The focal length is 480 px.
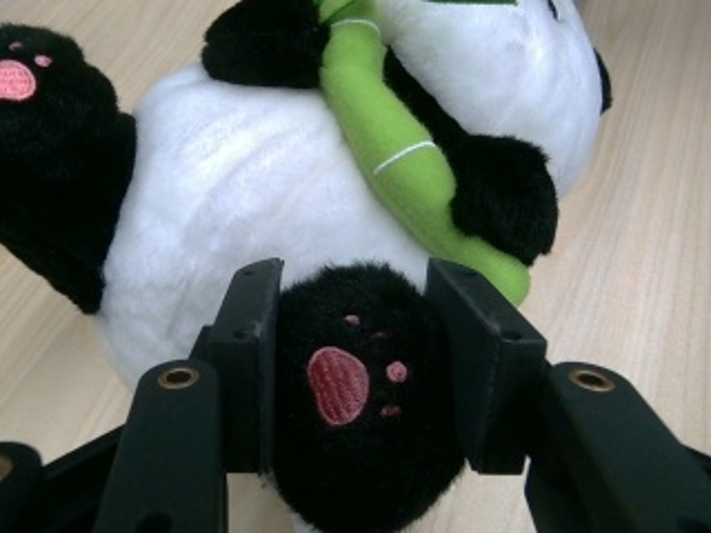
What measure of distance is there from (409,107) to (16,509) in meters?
0.14

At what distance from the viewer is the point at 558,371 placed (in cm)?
7.3

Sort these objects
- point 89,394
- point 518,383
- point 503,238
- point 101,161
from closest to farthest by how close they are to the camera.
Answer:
point 518,383 < point 503,238 < point 101,161 < point 89,394

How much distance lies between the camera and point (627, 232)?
22.9cm

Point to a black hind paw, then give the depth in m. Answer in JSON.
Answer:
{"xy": [352, 389], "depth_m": 0.083}

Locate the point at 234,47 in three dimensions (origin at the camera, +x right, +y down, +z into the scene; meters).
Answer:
(-0.036, -0.065, 0.140)

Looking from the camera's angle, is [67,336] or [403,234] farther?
[67,336]

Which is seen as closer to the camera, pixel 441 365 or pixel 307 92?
pixel 441 365

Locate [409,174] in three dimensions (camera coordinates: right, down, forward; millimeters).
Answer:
(13, -22, 119)

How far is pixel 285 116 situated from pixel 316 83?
0.01m

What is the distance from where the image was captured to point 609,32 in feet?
0.97

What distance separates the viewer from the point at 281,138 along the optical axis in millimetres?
136

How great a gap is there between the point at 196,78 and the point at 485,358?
11.9cm

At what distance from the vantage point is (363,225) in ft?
0.45

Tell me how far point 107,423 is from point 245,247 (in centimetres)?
12.3

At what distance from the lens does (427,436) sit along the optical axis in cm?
8.5

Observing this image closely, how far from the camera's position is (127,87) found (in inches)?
11.26

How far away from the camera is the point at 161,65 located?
295mm
